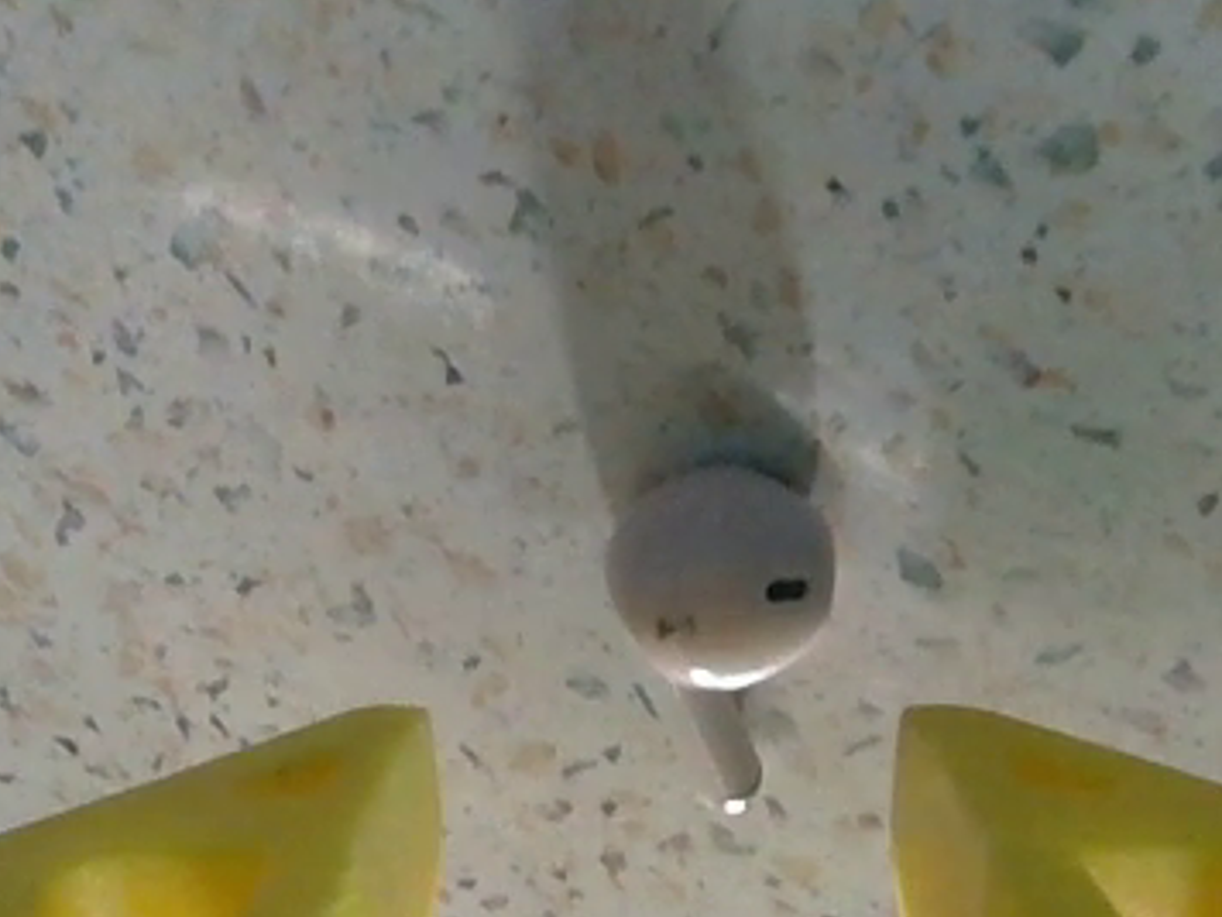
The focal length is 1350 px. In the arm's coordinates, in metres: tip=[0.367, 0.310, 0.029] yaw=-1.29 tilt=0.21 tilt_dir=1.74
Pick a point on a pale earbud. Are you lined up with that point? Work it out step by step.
Pale earbud: pixel (725, 578)
Where the gripper would land: (682, 700)
Offset right in the picture ≈ 0.003 m
Offset up in the picture ≈ 0.011 m
Picture right, in the arm's axes = (cos(yaw), sin(yaw)) = (cos(-1.29), sin(-1.29)) = (0.277, -0.961)
Picture up, in the arm's axes = (-sin(yaw), cos(yaw)) = (0.961, 0.277)
Move = offset right × picture right + offset up × picture up = 0.003 × (0.277, -0.961) + 0.011 × (0.961, 0.277) = (0.011, 0.000) m
Goal = tip + move = (0.367, 0.310) + (0.011, 0.000) = (0.378, 0.310) m
Distance to move = √(0.011² + 0.000²) = 0.011 m
Lined up (within 0.02 m)? 0.011 < 0.02, so yes
